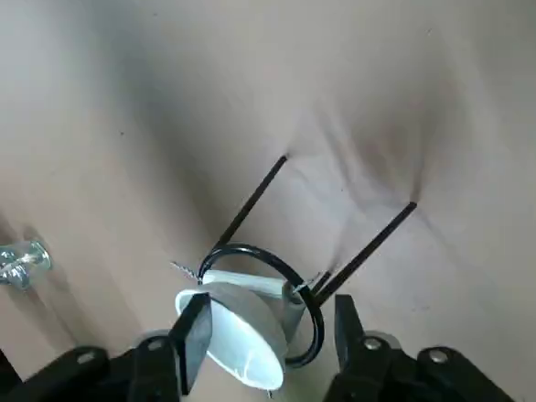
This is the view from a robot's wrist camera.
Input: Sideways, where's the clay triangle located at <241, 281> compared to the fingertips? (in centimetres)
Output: It comes to 1.9 centimetres left.
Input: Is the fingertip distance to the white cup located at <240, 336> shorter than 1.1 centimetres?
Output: no
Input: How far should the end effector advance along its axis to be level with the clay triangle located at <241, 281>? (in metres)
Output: Looks like 0.032 metres.
